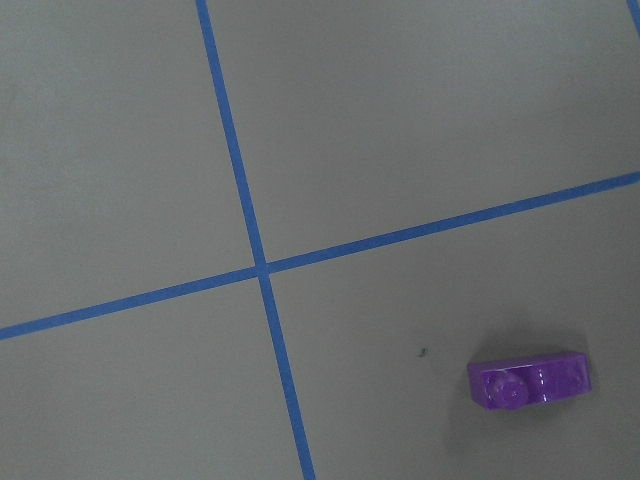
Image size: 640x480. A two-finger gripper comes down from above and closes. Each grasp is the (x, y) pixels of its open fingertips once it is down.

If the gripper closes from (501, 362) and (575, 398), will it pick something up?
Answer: No

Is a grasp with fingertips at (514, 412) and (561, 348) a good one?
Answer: No

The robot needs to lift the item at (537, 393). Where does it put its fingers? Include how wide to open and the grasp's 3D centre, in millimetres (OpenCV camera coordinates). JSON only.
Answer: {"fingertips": [[531, 347], [541, 414]], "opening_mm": 53, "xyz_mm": [173, 111, 372]}

